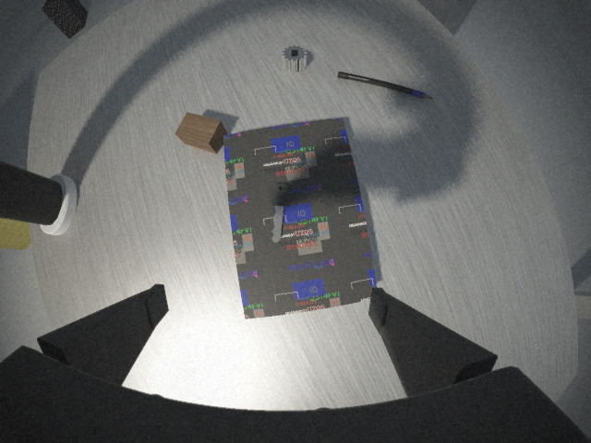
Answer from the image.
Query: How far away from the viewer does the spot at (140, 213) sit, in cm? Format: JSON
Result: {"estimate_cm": 25.8}
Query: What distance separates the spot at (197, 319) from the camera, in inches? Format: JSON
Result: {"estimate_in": 9.5}
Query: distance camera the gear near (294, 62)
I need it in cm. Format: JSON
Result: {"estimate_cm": 25.8}
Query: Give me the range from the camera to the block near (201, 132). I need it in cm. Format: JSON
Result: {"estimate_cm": 24.0}
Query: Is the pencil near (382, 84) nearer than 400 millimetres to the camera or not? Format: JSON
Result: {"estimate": true}
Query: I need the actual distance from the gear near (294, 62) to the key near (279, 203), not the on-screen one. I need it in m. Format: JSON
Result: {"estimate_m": 0.175}
